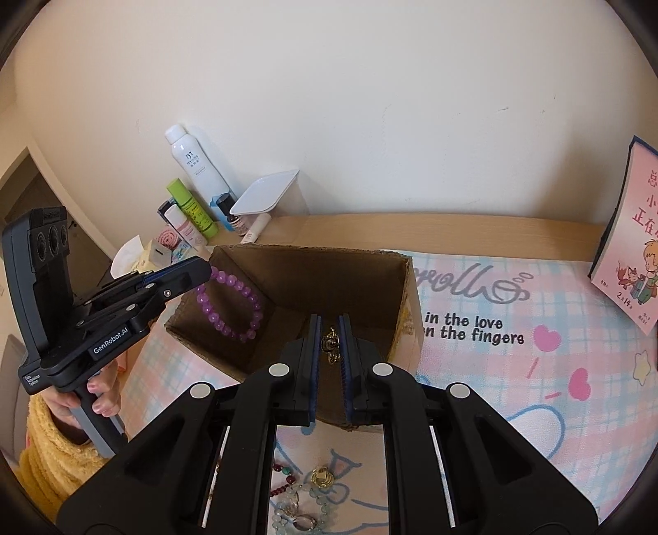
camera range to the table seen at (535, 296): 7 in
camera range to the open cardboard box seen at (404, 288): 5 in
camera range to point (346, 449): 6 in
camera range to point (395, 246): 11 in
